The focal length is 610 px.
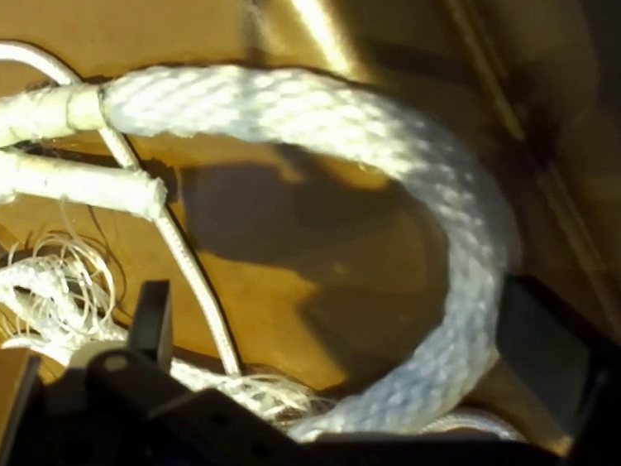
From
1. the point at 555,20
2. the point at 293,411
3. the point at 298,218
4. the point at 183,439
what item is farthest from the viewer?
the point at 293,411

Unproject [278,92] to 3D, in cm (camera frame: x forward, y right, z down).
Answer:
(17.4, -0.9, -4.0)

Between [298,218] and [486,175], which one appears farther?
[298,218]

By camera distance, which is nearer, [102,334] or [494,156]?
[494,156]

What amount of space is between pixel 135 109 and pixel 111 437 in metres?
0.111

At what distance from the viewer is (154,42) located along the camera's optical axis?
7.26 inches

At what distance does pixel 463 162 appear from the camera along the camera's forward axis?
173mm

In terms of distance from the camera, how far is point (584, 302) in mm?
191

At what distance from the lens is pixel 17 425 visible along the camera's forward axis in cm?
9.1

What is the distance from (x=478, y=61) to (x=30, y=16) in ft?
0.459

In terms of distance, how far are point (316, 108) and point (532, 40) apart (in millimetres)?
58

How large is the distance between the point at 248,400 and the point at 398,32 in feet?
0.444

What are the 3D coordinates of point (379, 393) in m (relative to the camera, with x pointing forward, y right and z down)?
(0.204, 0.022, 0.053)

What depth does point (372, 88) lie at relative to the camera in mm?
178

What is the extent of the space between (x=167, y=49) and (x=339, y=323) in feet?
0.350

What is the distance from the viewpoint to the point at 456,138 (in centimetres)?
17.7

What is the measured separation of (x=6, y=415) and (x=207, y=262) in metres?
0.122

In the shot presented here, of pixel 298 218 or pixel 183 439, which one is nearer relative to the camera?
pixel 183 439

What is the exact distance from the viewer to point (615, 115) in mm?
172

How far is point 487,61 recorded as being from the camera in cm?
17.2

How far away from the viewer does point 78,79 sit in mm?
194

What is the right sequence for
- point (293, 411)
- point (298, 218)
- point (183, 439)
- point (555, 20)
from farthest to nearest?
1. point (293, 411)
2. point (298, 218)
3. point (555, 20)
4. point (183, 439)

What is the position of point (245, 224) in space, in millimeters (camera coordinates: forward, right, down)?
(204, -22, -3)
